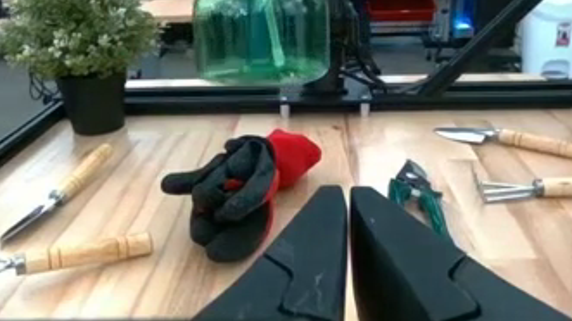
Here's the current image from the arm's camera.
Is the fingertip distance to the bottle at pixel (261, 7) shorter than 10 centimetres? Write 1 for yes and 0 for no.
0

